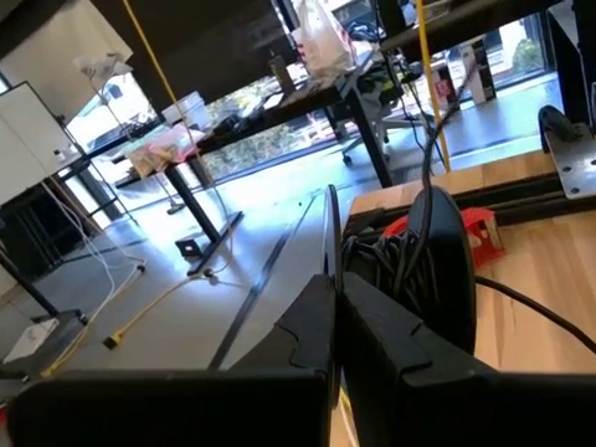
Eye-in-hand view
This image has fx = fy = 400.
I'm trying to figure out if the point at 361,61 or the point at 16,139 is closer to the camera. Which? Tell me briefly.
Should be the point at 361,61.

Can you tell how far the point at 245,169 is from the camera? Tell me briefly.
Around 3.97 m.

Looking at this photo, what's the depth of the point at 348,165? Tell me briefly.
Depth: 3.23 m.

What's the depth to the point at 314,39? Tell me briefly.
Somewhere near 1.92 m.

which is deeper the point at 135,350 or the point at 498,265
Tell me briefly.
The point at 135,350 is the farther one.

